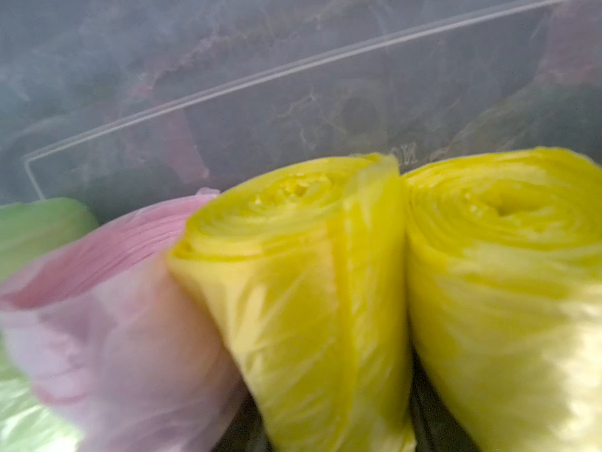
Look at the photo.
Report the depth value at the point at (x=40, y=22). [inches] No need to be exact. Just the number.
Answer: 4
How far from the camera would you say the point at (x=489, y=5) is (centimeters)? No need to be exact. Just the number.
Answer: 7
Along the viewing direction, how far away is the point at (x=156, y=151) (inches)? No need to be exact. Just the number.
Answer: 4
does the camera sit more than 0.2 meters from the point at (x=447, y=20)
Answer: no
